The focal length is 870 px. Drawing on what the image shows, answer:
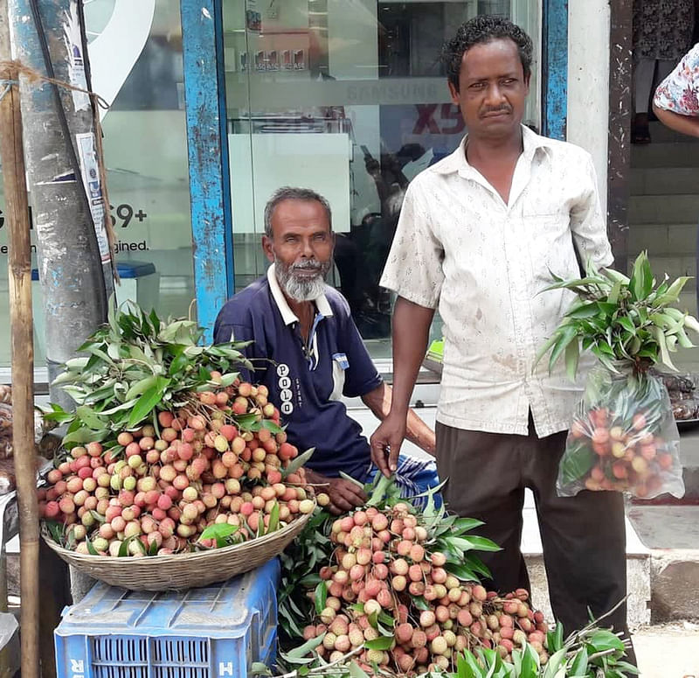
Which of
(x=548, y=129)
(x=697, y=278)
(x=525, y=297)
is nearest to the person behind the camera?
(x=525, y=297)

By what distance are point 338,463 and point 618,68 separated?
233cm

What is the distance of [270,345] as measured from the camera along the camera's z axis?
7.97 feet

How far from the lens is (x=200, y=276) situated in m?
4.42

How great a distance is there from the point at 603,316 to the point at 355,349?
87 centimetres

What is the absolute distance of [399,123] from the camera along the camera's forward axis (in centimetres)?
477

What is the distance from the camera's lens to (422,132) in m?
4.77

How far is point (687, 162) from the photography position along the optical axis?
313 inches

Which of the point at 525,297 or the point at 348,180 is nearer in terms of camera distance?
the point at 525,297

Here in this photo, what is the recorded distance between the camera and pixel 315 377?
2.51 m

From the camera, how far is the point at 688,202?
7457 millimetres

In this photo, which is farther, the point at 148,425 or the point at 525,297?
the point at 525,297

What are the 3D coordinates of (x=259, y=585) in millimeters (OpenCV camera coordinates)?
(-195, 531, 1867)

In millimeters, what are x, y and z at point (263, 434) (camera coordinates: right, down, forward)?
(-192, 213, 1938)

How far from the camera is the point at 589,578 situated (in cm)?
234

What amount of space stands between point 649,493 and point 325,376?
0.95 metres

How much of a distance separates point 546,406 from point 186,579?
1.01 meters

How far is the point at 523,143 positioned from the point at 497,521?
1027mm

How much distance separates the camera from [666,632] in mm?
3244

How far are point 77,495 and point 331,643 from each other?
0.62 m

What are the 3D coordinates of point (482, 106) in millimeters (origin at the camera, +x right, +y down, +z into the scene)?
(334, -583, 2174)

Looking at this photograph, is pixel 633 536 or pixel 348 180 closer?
pixel 633 536

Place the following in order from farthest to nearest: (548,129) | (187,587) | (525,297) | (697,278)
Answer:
(548,129)
(697,278)
(525,297)
(187,587)
